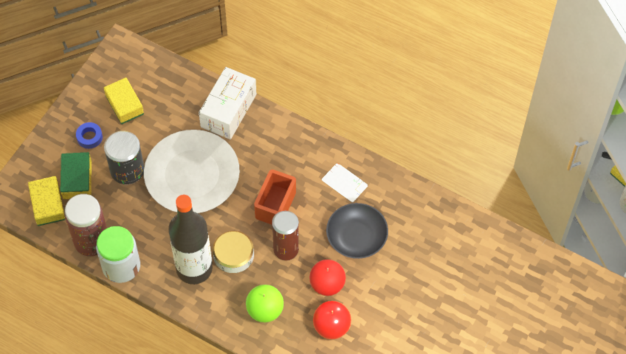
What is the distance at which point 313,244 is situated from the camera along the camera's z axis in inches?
119.77

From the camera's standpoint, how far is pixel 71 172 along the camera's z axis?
3.08 metres

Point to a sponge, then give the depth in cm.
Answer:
[46,200], 305.0 cm

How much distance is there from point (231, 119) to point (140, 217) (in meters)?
0.28

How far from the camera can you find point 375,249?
301.9 cm

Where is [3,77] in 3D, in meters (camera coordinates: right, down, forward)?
(-0.867, -0.280, 4.061)

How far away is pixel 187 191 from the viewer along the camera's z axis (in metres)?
3.10

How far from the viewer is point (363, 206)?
10.032ft

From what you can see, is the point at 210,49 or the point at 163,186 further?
the point at 210,49

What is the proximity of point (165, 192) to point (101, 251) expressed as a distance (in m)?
0.24

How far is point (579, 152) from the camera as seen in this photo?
142.64 inches

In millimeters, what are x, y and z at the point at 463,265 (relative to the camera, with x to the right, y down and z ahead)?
(314, 184, 3021)

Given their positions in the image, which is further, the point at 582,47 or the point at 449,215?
the point at 582,47

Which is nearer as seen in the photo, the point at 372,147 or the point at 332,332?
the point at 332,332

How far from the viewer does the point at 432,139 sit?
4192 millimetres

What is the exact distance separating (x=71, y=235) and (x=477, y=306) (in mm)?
845

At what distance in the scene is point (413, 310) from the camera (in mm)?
2972

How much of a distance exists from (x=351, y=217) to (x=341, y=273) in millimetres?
163
